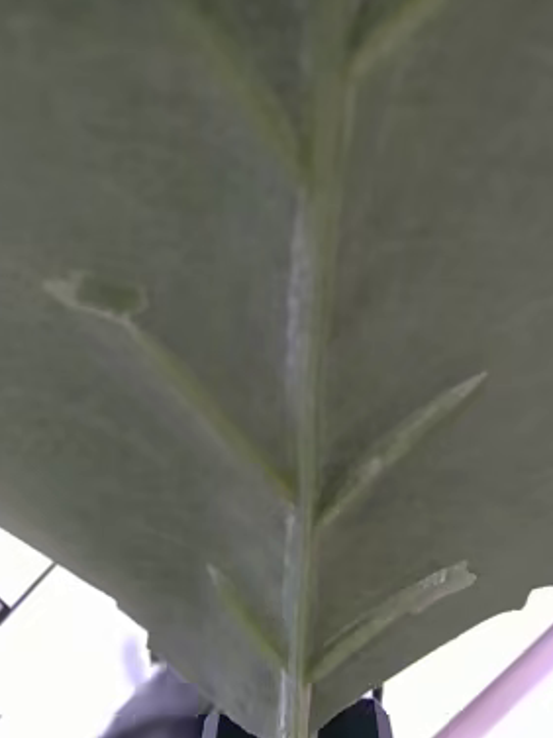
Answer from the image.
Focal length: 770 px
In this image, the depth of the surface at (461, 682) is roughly 52 centimetres.
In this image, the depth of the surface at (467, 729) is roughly 53 centimetres.
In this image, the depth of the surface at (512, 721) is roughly 51 centimetres.
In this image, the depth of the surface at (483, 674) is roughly 52 centimetres.
